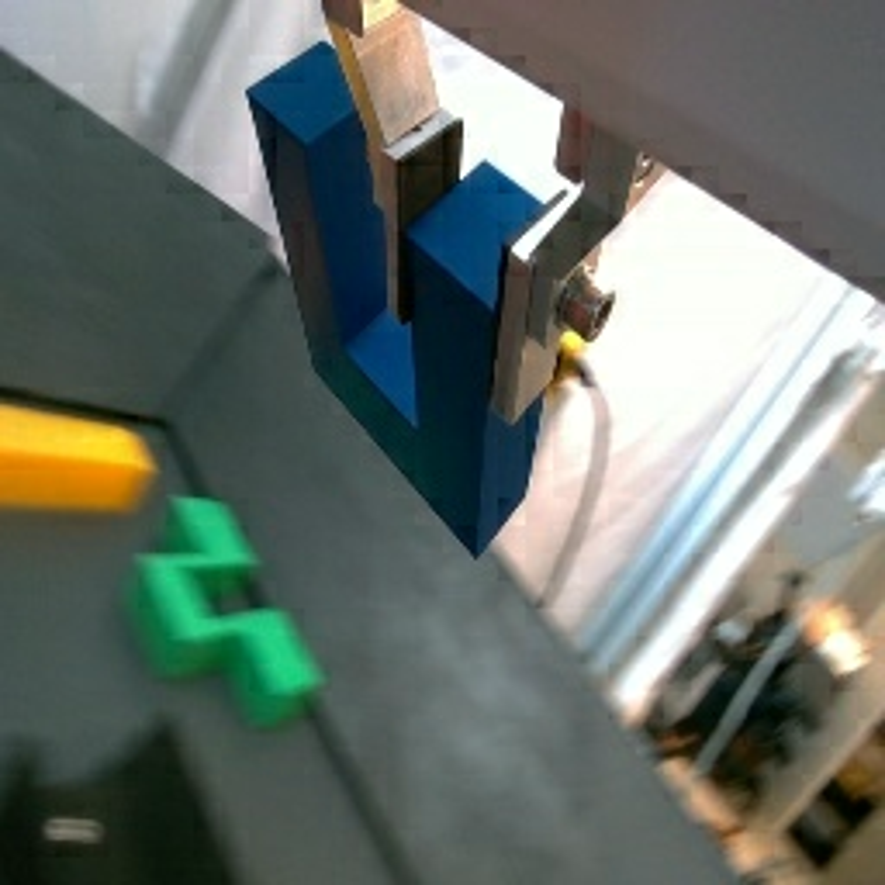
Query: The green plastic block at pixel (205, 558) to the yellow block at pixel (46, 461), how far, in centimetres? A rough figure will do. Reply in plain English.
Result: About 12 centimetres, straight-line.
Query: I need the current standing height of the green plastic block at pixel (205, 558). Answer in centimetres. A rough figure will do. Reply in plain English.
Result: Its top is 3 centimetres up.
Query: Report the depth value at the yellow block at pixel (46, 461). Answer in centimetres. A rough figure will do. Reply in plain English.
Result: Its depth is about 37 centimetres.
